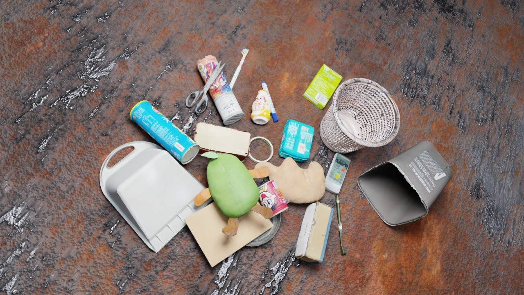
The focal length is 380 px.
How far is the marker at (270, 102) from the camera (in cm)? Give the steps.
Edges: (263, 81), (276, 122)
Real size across the view ~ 14.3 cm
Size in pixels = sqrt((276 - 263)**2 + (122 - 81)**2) = 43 px
Distance from the camera = focal length * real size / size in pixels = 380 * 14.3 / 43 = 126.4 cm
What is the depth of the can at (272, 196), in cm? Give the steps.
Edges: (263, 183), (280, 213)
Real size across the view ~ 9.8 cm
Size in pixels = sqrt((280 - 263)**2 + (213 - 183)**2) = 34 px
Distance from the camera = focal length * real size / size in pixels = 380 * 9.8 / 34 = 109.5 cm
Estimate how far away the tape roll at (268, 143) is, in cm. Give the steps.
Edges: (260, 136), (260, 162)
Real size across the view ~ 8.2 cm
Size in pixels = 162 - 136 = 26 px
Distance from the camera = focal length * real size / size in pixels = 380 * 8.2 / 26 = 119.8 cm
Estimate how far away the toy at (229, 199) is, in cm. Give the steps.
Edges: (230, 154), (230, 236)
Real size across the view ~ 22.6 cm
Size in pixels = 236 - 154 = 82 px
Distance from the camera = focal length * real size / size in pixels = 380 * 22.6 / 82 = 104.7 cm
